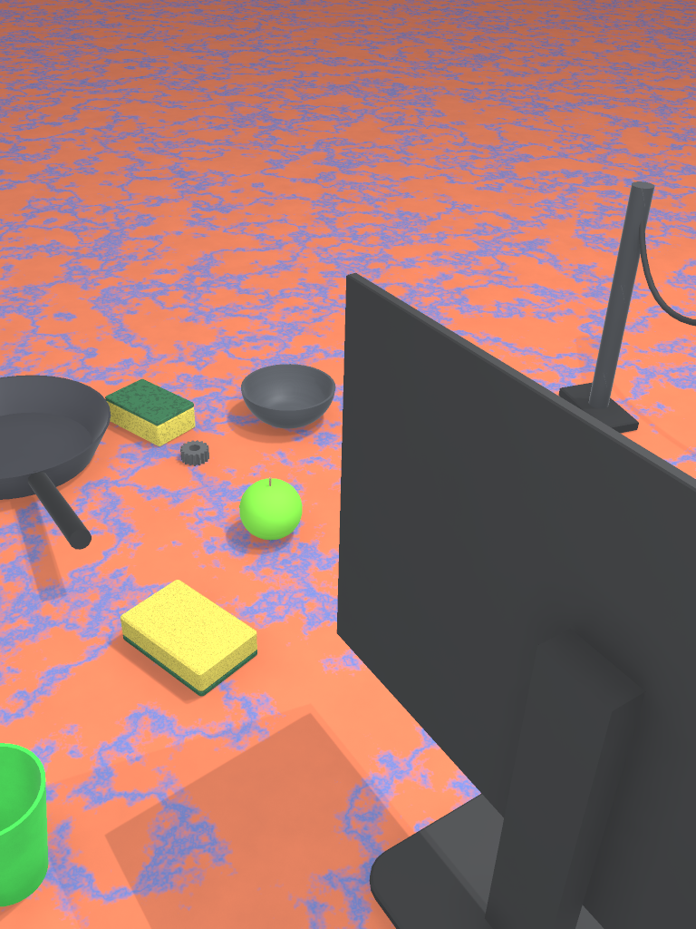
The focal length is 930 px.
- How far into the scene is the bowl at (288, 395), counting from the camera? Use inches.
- 50.1 in
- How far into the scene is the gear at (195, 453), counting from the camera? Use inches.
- 44.9 in
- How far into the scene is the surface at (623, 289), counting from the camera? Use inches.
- 45.7 in
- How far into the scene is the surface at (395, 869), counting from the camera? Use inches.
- 27.4 in
